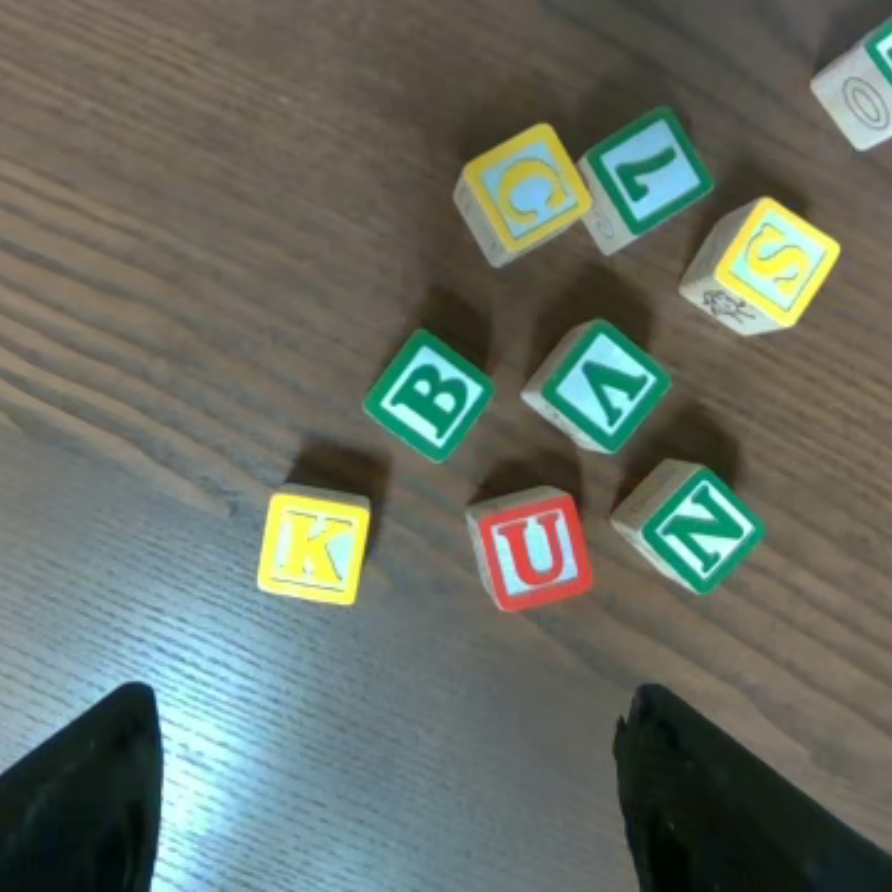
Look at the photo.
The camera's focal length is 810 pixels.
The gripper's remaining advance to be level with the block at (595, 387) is 6.0 inches.
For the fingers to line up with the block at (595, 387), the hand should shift 2.5 inches right.
